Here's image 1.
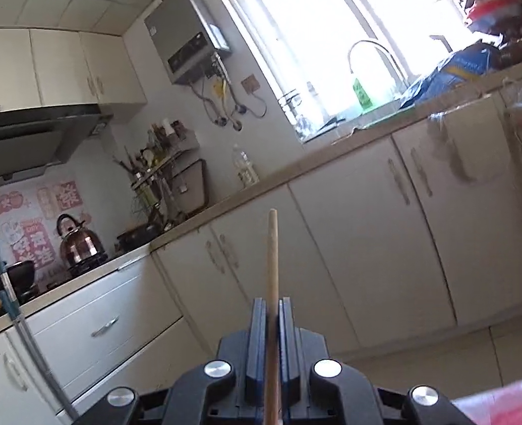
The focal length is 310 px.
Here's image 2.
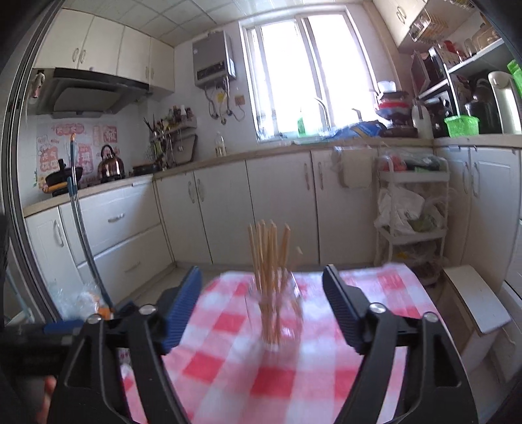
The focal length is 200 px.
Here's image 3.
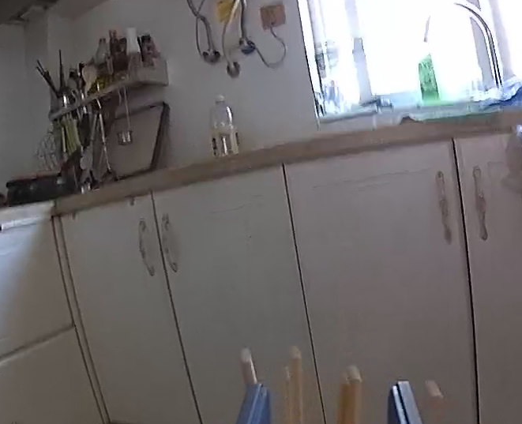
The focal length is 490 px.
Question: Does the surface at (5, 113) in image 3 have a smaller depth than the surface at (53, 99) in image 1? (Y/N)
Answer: N

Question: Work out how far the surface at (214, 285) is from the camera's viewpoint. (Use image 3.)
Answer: 3.9 feet

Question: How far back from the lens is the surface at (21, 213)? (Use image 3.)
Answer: 4.2 feet

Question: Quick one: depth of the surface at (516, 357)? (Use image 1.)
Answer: 2.0 feet

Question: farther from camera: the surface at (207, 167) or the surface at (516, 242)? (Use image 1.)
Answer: the surface at (207, 167)

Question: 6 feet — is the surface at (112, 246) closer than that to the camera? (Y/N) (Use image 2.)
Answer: Y

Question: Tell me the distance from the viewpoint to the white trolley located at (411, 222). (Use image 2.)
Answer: 2.4 feet

